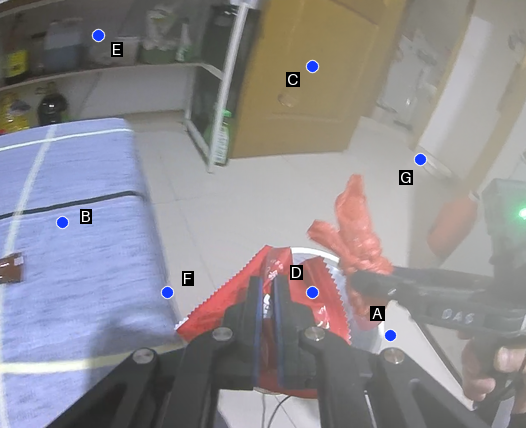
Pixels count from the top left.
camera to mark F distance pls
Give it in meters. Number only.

0.178

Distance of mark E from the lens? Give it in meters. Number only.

0.707

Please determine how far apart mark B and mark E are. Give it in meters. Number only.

1.046

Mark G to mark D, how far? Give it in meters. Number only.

2.407

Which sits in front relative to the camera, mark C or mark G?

mark C

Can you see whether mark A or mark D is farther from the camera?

mark A

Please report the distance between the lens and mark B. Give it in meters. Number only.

0.182

